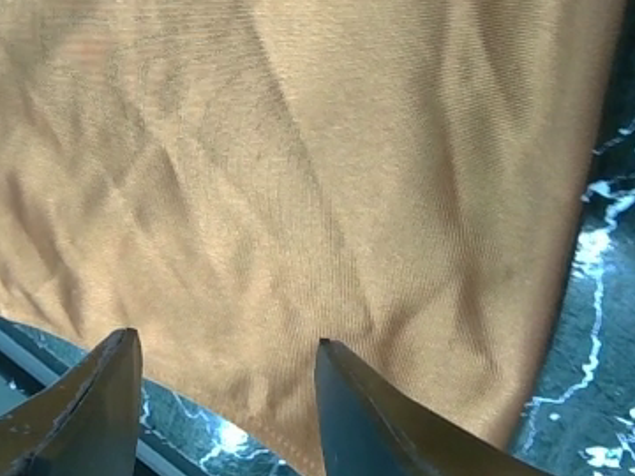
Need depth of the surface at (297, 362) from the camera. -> 22.8 cm.
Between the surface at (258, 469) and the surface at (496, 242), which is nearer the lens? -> The surface at (496, 242).
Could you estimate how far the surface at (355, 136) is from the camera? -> 18.5 cm.
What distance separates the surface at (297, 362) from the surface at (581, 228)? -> 10.0 cm.
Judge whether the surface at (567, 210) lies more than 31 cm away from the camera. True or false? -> False.
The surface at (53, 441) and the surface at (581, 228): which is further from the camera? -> The surface at (581, 228).
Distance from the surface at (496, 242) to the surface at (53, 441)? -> 12.6 cm.
